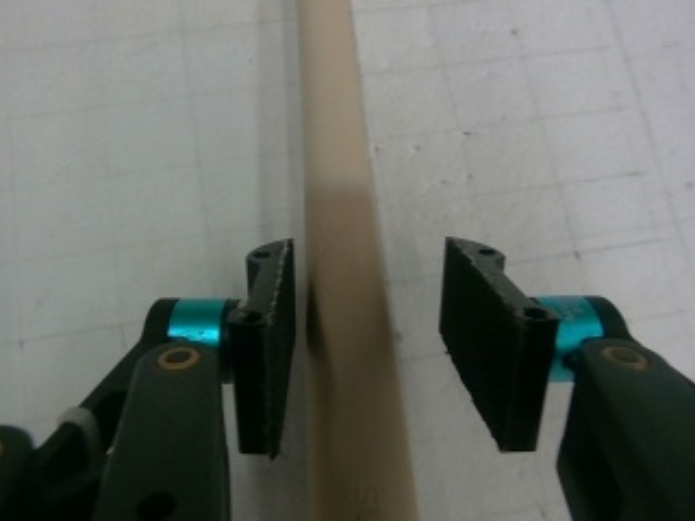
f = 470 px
**Nearer to camera: the surface at 118,222, or the surface at 676,146?**
the surface at 118,222

**Compute the norm of the vector from the surface at 648,181 to the handle at 339,163.**
8.8cm

**Between the handle at 339,163 and the surface at 163,363, what's closest to the camera?**
the surface at 163,363

